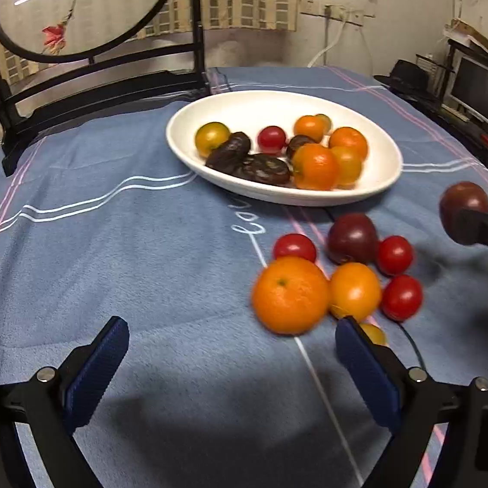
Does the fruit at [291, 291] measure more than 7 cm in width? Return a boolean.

False

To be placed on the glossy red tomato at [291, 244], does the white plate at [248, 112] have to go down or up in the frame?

Down.

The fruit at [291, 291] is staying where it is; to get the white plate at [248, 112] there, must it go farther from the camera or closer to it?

Closer.

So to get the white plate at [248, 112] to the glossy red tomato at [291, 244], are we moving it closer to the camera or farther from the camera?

Closer.

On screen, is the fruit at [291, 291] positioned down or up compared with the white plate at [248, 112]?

Down.

